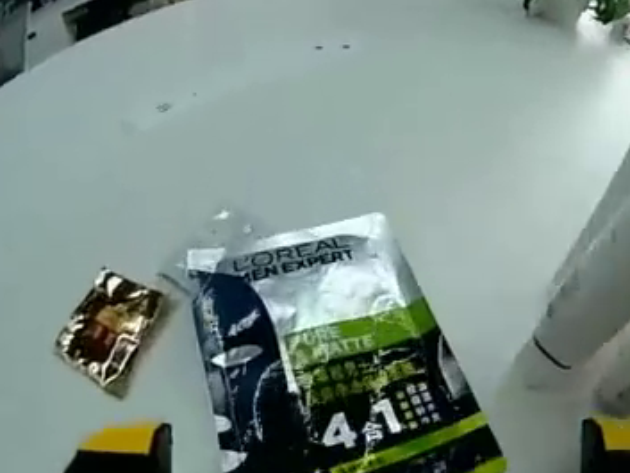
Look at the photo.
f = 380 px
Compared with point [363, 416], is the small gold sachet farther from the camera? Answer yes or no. yes
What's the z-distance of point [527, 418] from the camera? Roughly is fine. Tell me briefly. 14 cm or so.
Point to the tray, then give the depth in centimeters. The camera can't see the tray from here.
